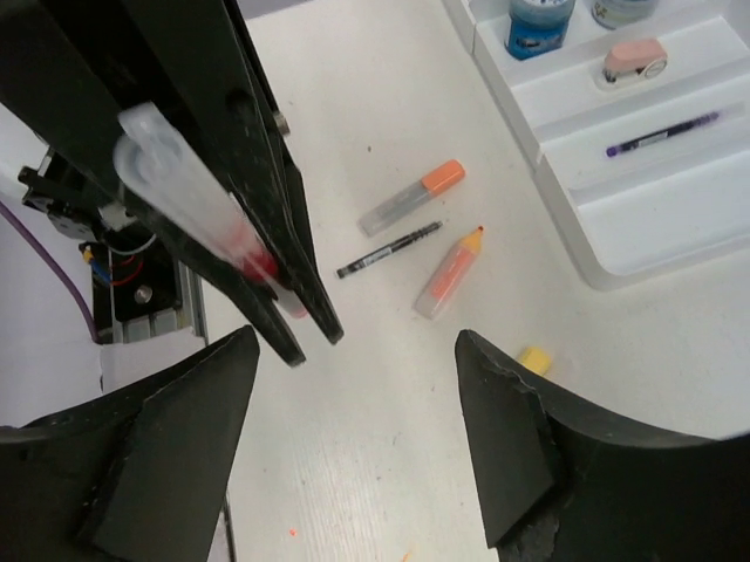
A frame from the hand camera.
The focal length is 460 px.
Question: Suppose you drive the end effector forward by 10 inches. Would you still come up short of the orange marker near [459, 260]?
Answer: no

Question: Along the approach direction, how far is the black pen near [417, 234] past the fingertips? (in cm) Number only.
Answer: 25

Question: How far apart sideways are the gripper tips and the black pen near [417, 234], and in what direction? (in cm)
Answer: 5 to the right

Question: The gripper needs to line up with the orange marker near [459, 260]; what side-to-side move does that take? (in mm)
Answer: 85 to the right

